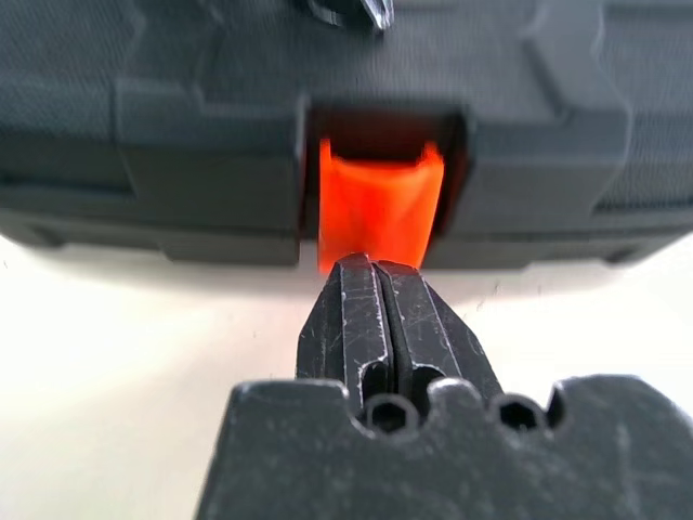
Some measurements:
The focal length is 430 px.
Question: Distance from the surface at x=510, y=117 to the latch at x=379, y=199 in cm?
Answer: 3.4 cm.

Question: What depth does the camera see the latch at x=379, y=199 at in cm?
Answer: 9.5 cm.

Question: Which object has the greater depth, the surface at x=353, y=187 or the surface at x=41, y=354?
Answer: The surface at x=41, y=354.

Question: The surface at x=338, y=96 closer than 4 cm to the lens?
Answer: No.

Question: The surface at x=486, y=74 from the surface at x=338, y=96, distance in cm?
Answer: 3.7 cm.

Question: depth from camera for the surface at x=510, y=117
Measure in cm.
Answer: 9.4 cm.

